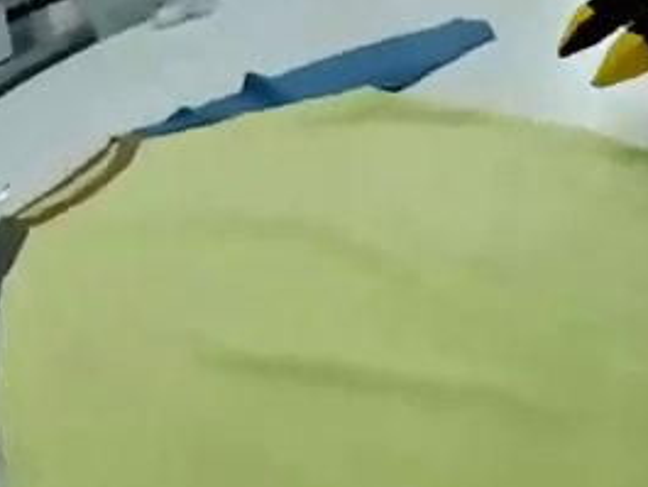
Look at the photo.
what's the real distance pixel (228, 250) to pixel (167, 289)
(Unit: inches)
1.5
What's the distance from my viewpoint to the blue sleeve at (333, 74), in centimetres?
47.7
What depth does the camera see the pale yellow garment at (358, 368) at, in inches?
7.4
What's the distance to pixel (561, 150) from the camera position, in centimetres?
30.8
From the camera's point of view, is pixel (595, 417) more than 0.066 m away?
Yes
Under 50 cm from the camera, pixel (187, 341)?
Yes
